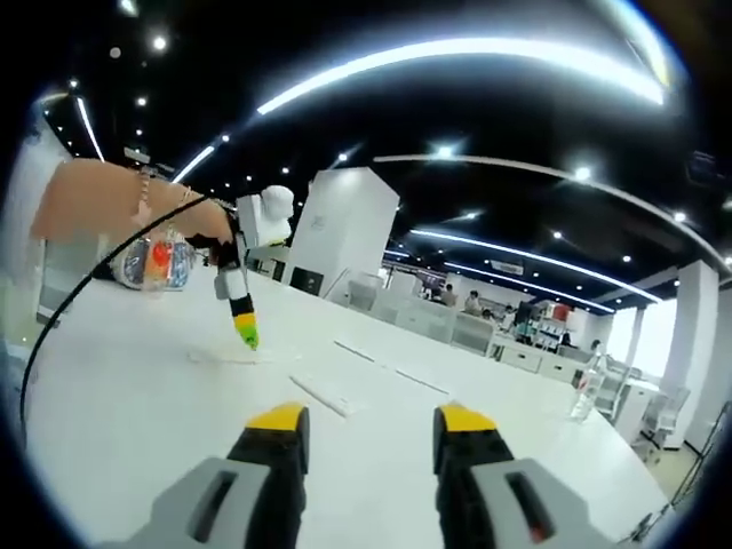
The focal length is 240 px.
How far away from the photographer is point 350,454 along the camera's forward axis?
0.617 feet

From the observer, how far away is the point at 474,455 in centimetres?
6.6

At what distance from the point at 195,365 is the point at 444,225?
516.6 cm

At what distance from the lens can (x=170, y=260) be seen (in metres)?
0.458

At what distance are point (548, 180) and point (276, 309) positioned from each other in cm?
337.5

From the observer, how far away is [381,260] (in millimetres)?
3929

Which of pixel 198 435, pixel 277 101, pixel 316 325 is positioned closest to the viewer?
pixel 198 435

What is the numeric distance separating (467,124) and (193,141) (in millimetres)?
4650

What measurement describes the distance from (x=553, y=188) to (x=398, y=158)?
2187mm

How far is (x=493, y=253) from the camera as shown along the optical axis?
4.955 metres

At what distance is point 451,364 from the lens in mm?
666

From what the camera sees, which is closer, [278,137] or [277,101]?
[277,101]

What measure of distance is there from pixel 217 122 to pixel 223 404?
4.303 metres

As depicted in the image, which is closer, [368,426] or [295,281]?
[368,426]

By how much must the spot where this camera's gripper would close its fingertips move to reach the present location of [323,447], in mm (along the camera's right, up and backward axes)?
(-53, -87, -60)

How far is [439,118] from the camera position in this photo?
2.032 metres

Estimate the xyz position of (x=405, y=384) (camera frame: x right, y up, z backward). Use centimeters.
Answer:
(6.8, -16.7, -41.7)

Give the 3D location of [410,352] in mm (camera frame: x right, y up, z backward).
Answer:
(122, -174, -687)

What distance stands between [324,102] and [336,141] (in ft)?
2.597

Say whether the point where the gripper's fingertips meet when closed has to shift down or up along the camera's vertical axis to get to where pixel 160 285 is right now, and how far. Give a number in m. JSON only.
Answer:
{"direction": "up", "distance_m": 0.076}

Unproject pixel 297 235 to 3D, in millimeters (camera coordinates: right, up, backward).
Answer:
(-1066, 889, -3473)

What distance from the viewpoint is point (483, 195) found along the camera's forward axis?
3289 mm

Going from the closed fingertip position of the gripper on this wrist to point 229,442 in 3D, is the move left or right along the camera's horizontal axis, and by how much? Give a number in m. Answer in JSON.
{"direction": "left", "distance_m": 0.126}

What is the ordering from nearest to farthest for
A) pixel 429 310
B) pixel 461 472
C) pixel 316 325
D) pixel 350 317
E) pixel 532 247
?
pixel 461 472
pixel 316 325
pixel 350 317
pixel 429 310
pixel 532 247

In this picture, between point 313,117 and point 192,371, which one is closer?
point 192,371

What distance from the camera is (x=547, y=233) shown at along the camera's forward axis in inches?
134.17

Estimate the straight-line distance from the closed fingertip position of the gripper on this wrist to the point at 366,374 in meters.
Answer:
0.304
